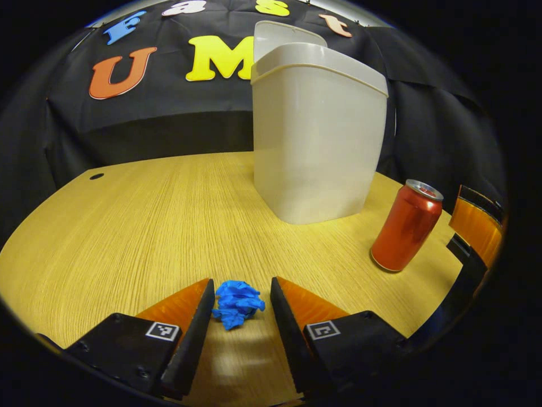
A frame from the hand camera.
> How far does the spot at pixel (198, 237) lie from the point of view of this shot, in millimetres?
200 millimetres
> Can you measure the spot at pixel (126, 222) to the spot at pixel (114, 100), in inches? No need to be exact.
22 inches
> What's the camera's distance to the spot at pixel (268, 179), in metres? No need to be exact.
0.26 metres
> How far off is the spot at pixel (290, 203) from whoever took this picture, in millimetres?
232 millimetres
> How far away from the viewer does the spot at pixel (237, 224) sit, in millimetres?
235 millimetres
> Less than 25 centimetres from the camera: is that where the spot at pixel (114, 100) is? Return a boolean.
false
